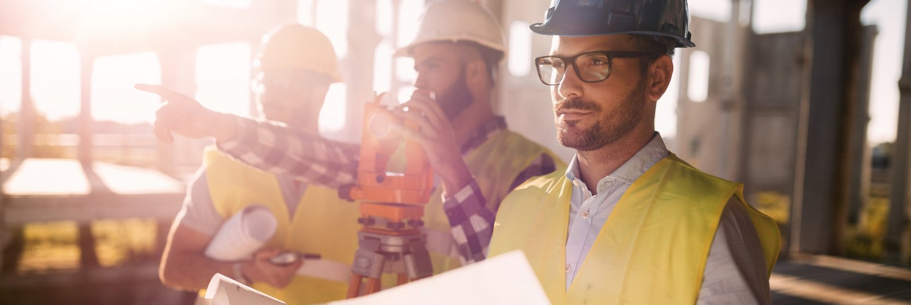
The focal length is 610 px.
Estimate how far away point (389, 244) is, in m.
1.471
